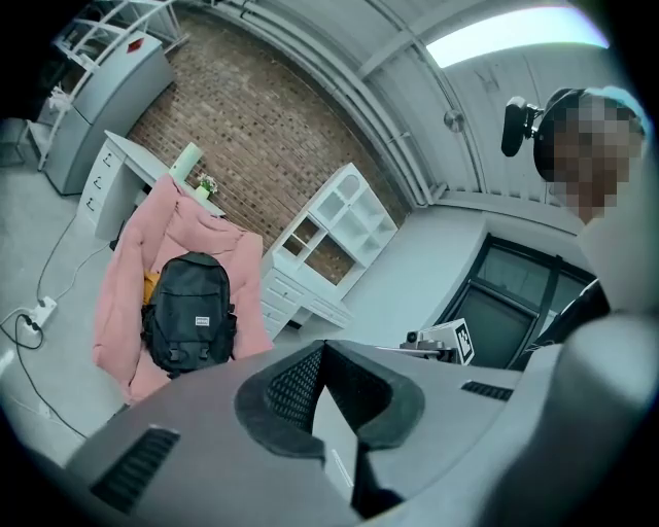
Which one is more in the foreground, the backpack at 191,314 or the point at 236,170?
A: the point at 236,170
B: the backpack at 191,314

B

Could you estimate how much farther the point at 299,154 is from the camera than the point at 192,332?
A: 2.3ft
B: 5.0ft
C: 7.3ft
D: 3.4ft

D

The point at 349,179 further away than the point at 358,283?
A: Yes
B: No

B

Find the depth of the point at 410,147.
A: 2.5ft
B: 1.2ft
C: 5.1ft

C

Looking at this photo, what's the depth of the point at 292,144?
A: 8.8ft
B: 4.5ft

B

